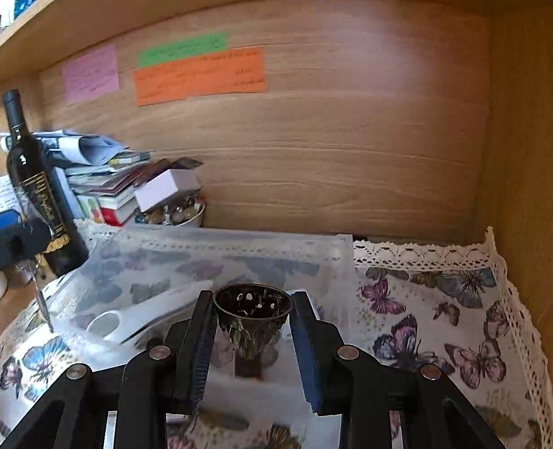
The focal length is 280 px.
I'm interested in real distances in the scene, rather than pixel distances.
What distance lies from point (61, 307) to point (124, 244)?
0.428 feet

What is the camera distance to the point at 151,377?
2.45 inches

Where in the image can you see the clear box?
[213,267]

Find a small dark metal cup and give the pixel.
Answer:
[251, 312]

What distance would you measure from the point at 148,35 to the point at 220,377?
0.439 metres

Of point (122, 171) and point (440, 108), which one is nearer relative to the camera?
point (440, 108)

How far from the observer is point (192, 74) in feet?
1.100

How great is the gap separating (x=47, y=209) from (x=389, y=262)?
1.486ft

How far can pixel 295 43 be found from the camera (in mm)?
294

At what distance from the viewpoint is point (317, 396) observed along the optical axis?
66mm

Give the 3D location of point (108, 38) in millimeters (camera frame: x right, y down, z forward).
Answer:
(-251, -295, 302)

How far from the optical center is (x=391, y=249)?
32.5cm

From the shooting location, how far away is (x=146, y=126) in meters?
0.387

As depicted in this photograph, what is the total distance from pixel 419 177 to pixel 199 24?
1.193 ft

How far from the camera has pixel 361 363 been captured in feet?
0.238

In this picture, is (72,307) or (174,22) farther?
(174,22)

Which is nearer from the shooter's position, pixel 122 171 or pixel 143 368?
pixel 143 368

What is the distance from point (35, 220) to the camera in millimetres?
99

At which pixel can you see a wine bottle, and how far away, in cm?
[37,191], 26.3 cm

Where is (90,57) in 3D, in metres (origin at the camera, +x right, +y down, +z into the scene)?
(-0.304, -0.287, 0.328)

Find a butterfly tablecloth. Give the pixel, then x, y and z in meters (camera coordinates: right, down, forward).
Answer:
(438, 339), at (0.158, 0.107, 0.218)
